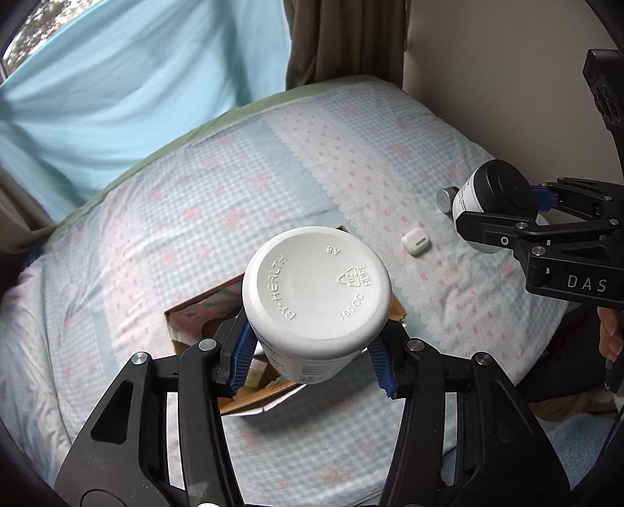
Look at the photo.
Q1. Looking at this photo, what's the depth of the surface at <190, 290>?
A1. 0.420 meters

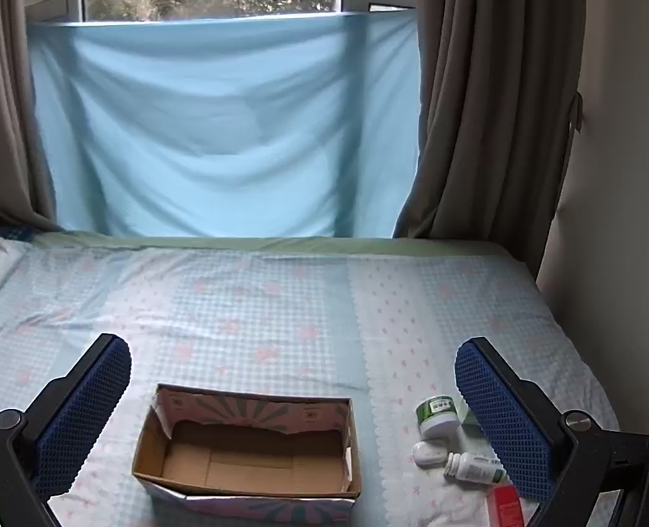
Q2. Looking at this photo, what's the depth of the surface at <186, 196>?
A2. 1.219 meters

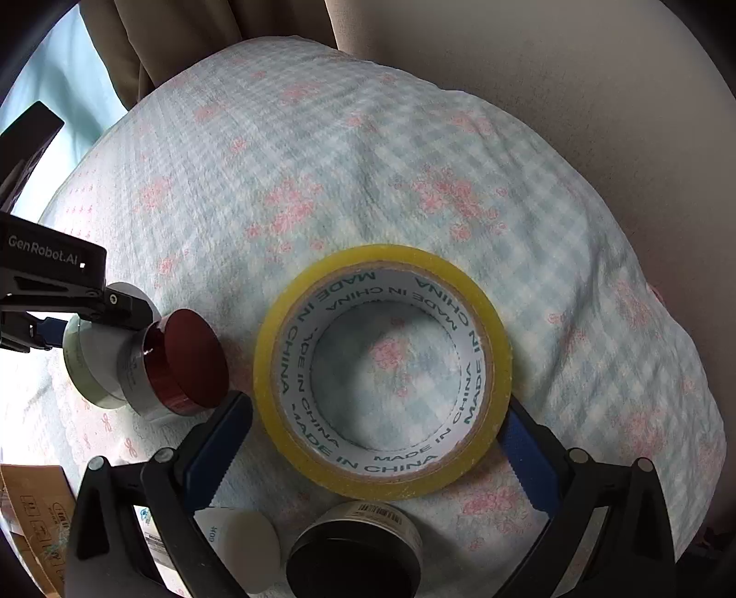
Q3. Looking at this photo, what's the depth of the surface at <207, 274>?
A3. 0.153 meters

